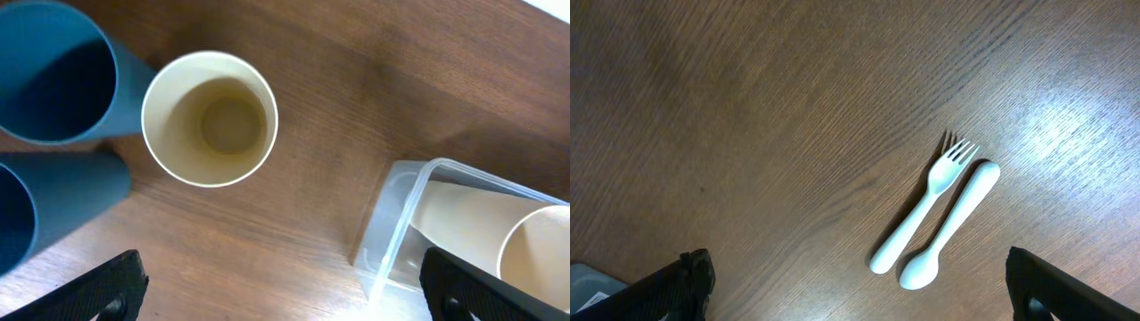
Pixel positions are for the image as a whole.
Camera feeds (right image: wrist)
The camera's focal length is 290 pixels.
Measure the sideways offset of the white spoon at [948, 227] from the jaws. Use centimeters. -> 9.1 right
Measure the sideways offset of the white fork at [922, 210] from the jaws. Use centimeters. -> 6.3 right
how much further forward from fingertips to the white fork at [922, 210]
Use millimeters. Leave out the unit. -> 151
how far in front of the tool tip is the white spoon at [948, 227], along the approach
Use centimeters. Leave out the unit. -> 15.4
